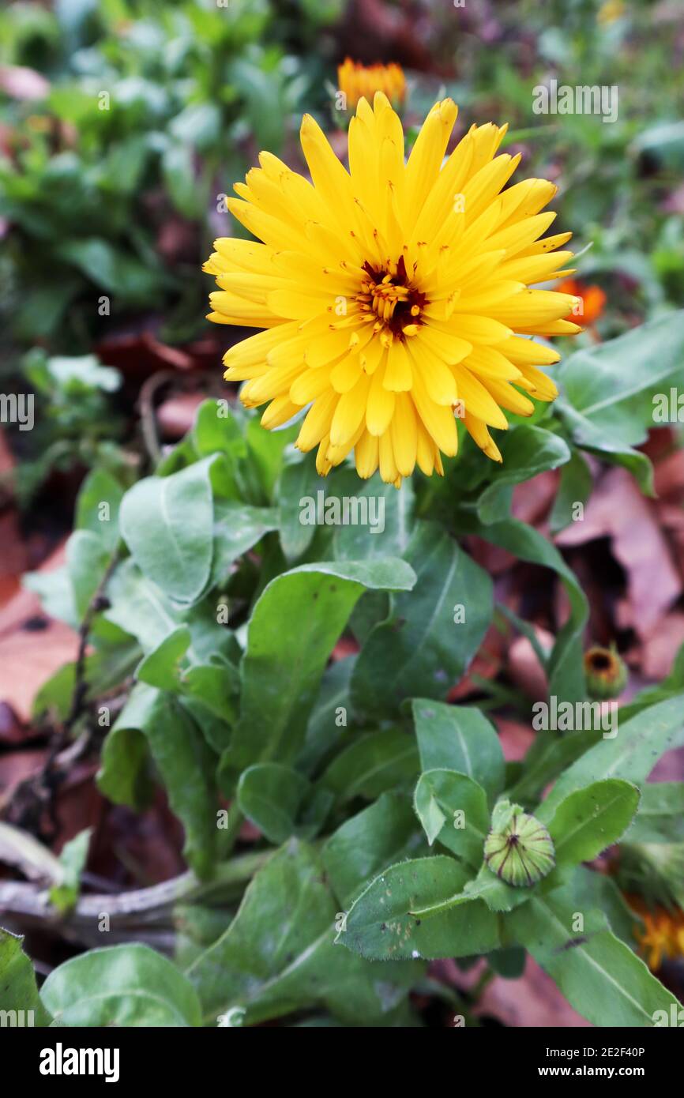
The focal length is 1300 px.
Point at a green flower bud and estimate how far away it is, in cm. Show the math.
Location: (518, 847)
Edges: (501, 802), (532, 884)
Size in pixels = √((532 − 501)² + (884 − 802)²) = 88 px
True size ≈ 1.7 cm
Distance from the camera = focal length × true size ÷ size in pixels = 1300 × 1.7 ÷ 88 = 25.1 cm
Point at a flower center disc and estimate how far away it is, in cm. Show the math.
Location: (392, 300)
Edges: (366, 261), (411, 335)
Size in pixels = √((411 − 366)² + (335 − 261)²) = 87 px
True size ≈ 1.6 cm
Distance from the camera = focal length × true size ÷ size in pixels = 1300 × 1.6 ÷ 87 = 23.9 cm
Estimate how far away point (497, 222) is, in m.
0.221
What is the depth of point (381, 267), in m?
0.233
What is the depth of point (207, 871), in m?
0.287
